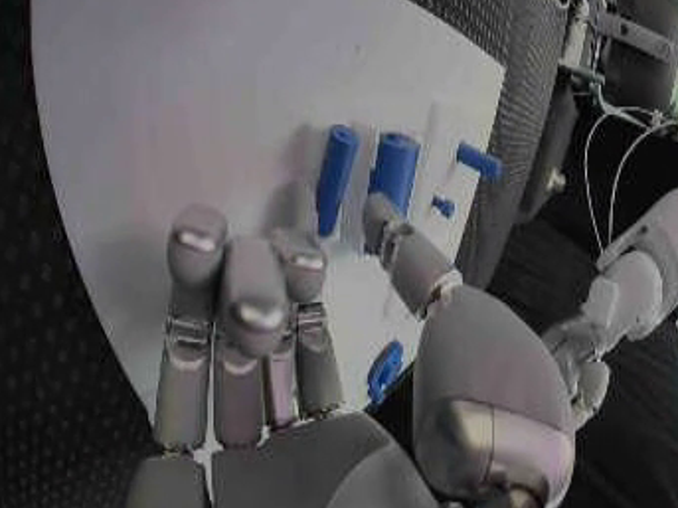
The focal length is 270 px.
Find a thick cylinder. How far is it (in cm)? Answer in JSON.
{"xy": [398, 167], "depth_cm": 13.9}
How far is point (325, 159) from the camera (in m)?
0.133
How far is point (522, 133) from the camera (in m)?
0.392
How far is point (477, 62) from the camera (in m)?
0.201
